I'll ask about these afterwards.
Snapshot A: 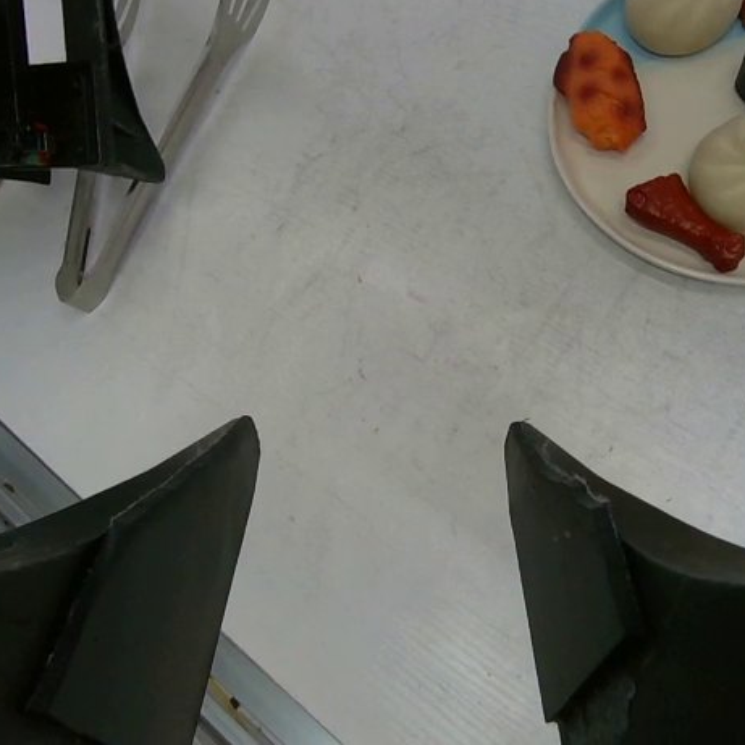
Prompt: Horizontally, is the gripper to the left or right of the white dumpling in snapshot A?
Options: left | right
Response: left

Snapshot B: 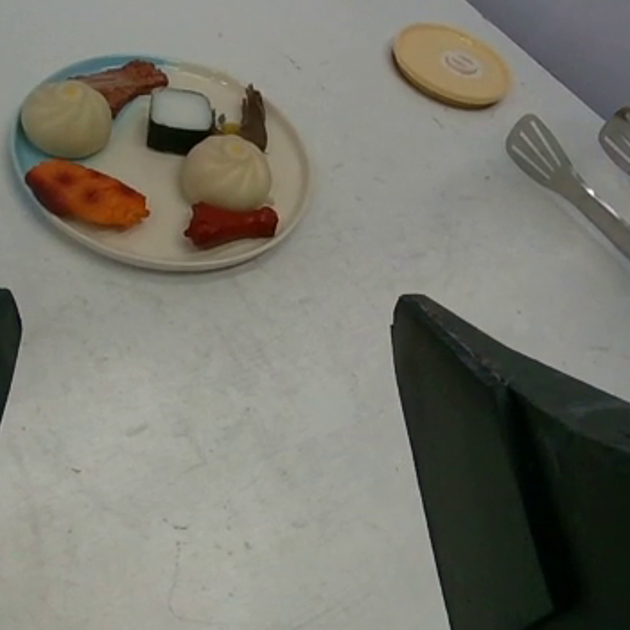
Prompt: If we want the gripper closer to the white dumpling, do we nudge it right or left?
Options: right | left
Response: left

